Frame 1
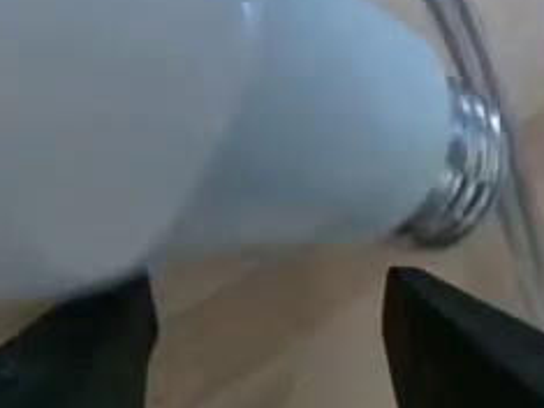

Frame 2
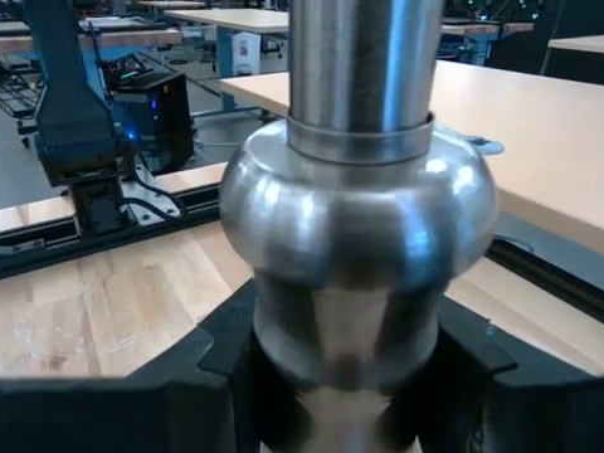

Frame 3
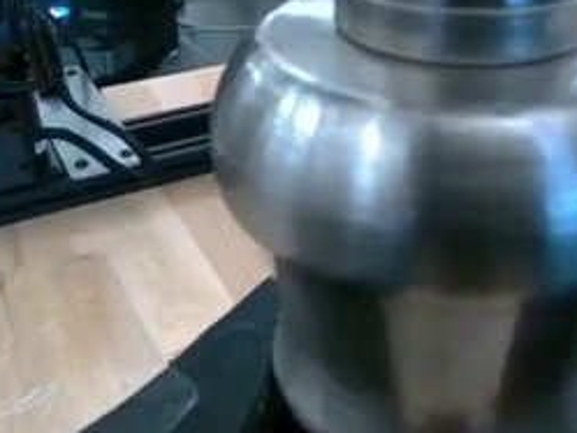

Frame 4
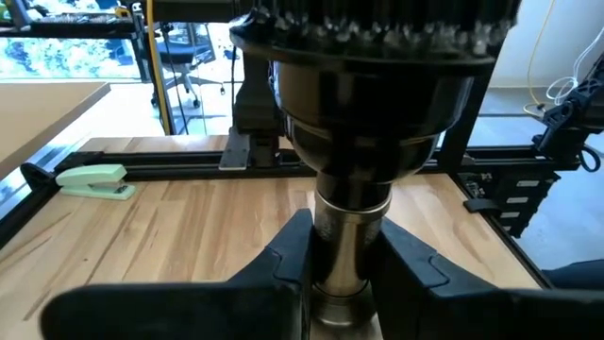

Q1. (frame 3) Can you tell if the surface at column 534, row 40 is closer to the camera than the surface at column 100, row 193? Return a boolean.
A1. True

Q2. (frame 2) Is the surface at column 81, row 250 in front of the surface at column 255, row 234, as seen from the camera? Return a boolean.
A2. False

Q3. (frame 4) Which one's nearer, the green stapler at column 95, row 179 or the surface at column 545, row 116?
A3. green stapler at column 95, row 179

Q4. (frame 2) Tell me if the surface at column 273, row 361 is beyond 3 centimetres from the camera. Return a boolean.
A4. True

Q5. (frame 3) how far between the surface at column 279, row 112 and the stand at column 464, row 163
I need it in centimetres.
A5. 1.6

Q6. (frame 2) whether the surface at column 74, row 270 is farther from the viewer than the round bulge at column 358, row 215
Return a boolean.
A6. True

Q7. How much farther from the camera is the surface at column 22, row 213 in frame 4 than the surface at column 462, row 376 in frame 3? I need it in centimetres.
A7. 41.9

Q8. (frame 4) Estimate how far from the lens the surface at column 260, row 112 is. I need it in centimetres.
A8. 50.4

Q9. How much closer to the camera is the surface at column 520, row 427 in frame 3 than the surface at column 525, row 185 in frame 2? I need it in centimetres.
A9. 39.6

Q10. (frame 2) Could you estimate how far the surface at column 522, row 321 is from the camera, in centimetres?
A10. 37.6

